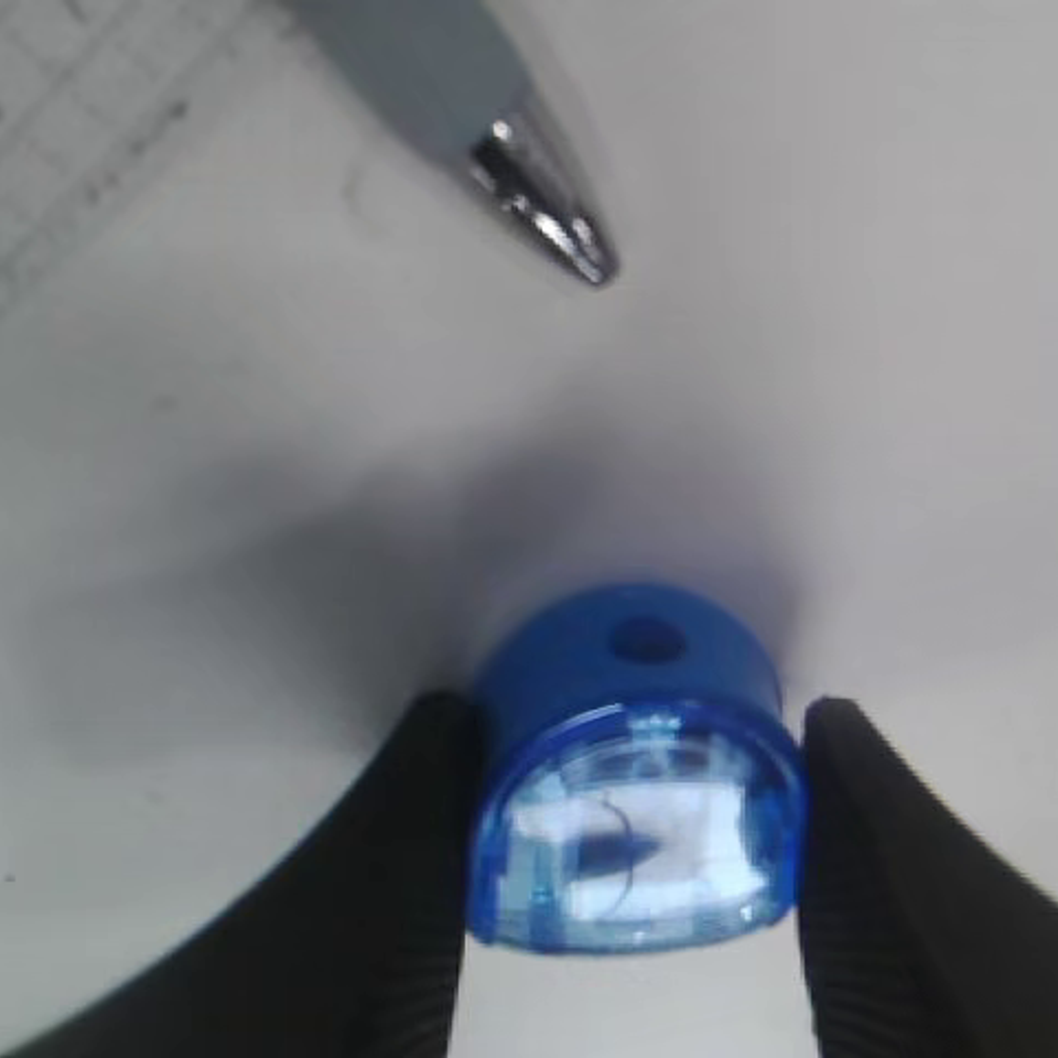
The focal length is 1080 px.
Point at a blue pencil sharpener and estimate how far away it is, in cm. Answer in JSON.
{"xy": [642, 816], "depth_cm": 10.3}
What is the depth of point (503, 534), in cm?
10.5
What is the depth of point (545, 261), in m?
0.091
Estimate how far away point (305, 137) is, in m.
0.083
